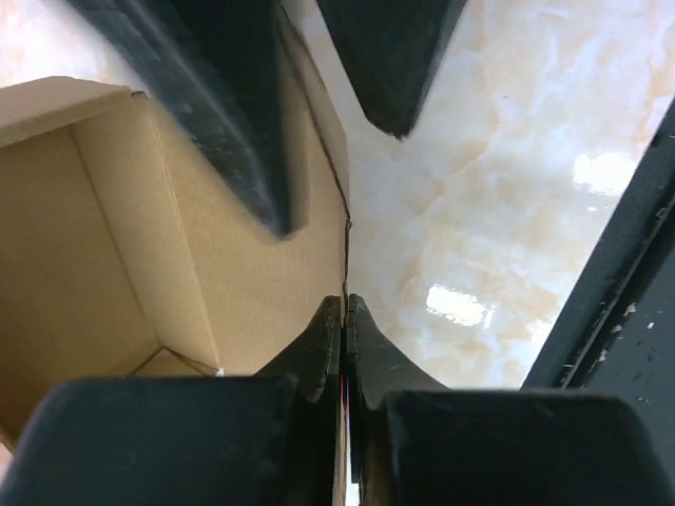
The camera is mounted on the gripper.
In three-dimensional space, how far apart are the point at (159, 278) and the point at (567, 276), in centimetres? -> about 21.8 centimetres
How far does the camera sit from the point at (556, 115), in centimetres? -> about 14.8 centimetres
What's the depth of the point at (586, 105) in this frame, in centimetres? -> about 14.3 centimetres
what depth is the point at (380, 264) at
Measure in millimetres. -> about 197 millimetres
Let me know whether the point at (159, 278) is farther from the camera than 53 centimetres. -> no
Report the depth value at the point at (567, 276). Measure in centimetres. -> about 16.4 centimetres
